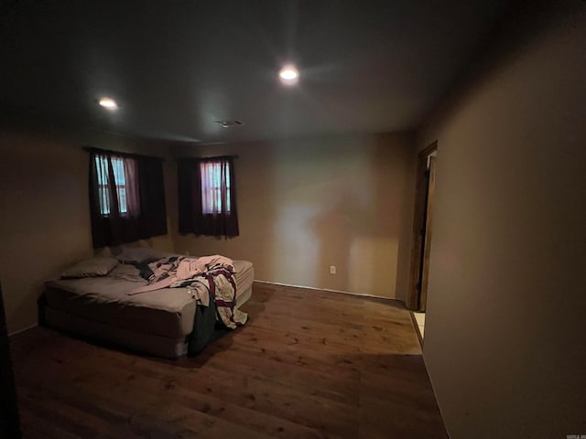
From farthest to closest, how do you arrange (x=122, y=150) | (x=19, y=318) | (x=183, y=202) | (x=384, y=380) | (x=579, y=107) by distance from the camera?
(x=183, y=202), (x=122, y=150), (x=19, y=318), (x=384, y=380), (x=579, y=107)

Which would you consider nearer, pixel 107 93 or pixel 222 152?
pixel 107 93

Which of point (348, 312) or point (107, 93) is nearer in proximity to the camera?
point (107, 93)

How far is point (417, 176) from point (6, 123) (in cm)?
451

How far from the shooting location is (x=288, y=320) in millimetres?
2930

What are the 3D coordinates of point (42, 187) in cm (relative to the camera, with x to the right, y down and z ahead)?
(-289, -37, 279)

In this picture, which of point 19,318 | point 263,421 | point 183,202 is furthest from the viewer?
point 183,202

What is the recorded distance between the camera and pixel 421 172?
2.88 metres

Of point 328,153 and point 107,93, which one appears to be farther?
point 328,153

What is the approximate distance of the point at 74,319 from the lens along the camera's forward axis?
2.58 meters

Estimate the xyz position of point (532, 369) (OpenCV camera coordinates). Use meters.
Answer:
(0.84, 0.52, 0.85)

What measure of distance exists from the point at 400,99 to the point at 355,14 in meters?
1.21

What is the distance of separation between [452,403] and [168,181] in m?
4.82

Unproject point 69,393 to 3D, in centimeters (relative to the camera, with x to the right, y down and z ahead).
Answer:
(-172, 134, 186)

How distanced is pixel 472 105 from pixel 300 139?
2510 millimetres

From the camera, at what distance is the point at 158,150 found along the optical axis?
426 centimetres

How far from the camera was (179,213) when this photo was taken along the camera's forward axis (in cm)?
445

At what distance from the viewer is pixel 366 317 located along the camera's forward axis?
299cm

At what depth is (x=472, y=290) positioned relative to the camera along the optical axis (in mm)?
1309

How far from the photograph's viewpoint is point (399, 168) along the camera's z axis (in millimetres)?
3266

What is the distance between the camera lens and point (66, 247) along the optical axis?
304 cm

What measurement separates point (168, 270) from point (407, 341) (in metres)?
2.87

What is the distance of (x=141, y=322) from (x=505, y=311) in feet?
8.85
